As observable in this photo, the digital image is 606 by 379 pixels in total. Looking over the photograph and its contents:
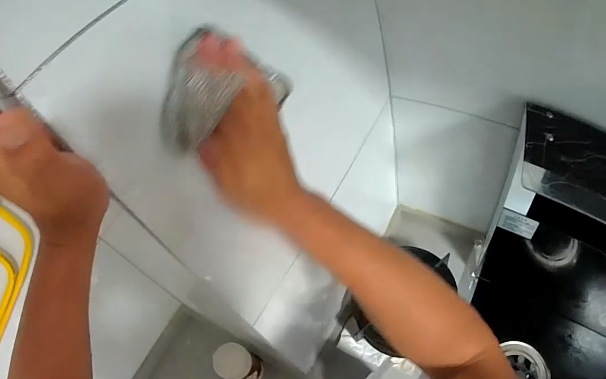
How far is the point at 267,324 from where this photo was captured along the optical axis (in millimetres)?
488

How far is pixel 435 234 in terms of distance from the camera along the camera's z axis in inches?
35.59

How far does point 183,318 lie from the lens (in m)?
0.891

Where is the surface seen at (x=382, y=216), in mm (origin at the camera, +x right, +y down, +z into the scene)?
(213, 66, 910)

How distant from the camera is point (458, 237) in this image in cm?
88.6

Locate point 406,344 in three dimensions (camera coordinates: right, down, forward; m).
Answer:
(0.111, 0.151, 0.317)

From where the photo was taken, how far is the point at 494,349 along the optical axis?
0.922 feet

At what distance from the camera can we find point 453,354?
292 mm

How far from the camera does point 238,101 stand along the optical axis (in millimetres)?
293

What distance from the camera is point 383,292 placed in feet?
1.053

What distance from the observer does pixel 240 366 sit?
2.267 ft

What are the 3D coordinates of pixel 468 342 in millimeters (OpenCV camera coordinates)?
(171, 140, 292)
